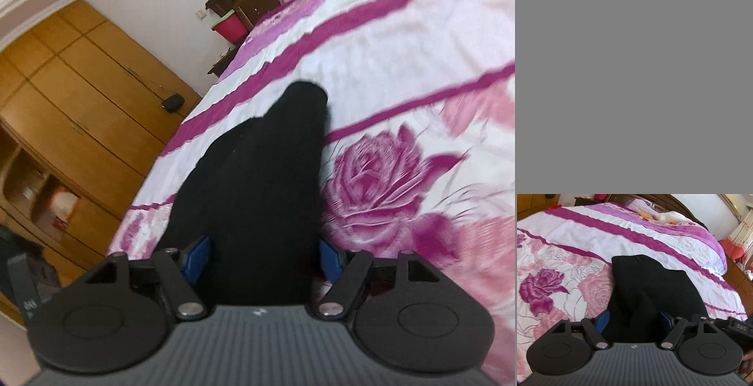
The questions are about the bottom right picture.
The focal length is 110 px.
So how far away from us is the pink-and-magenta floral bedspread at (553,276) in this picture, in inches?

Maybe 5.9 inches.

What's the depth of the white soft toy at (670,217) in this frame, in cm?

Estimated at 118.3 centimetres.

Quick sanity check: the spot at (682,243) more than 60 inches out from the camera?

no

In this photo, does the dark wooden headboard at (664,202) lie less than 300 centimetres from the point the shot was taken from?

yes

